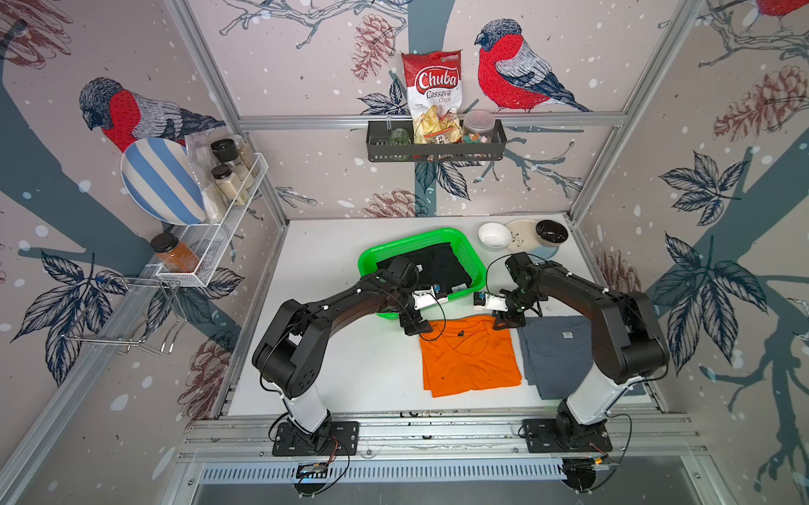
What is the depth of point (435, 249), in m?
1.076
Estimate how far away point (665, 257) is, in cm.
82.2
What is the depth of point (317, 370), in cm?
50.3
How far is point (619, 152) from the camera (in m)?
1.012
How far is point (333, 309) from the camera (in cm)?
52.9
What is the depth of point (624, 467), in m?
0.704
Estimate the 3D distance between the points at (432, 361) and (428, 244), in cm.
39.0
